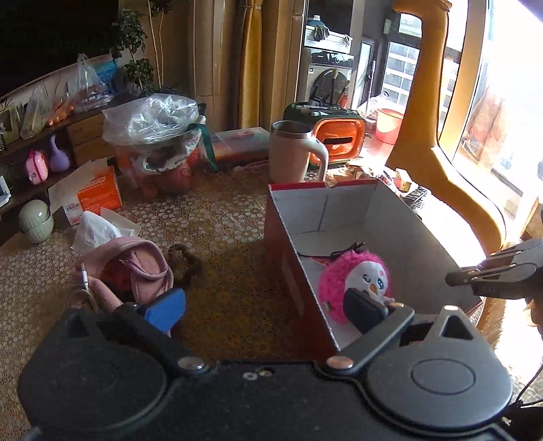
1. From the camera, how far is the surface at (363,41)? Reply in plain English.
The surface at (363,41) sits about 1862 mm away.
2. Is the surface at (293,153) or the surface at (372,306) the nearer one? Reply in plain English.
The surface at (372,306) is closer.
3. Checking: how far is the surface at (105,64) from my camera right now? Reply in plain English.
1152 mm from the camera.
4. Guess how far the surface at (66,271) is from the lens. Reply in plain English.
Somewhere near 344 mm.
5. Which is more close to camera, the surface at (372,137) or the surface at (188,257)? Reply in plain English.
The surface at (188,257) sits closer.
